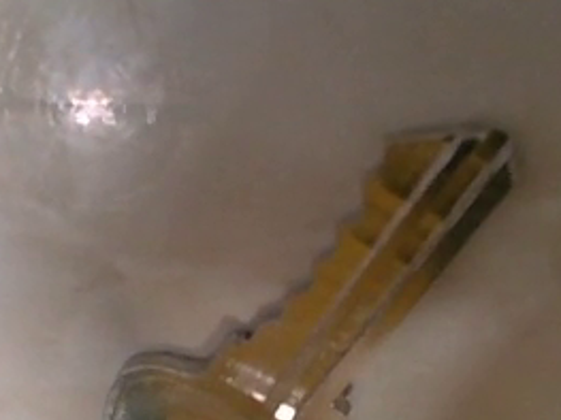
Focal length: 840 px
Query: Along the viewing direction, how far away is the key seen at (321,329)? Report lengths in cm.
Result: 6.5 cm
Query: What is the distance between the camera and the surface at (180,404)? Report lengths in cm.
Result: 7.2 cm
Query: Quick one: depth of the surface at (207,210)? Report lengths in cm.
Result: 6.1 cm
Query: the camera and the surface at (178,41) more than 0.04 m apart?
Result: yes
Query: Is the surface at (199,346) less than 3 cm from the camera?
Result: no
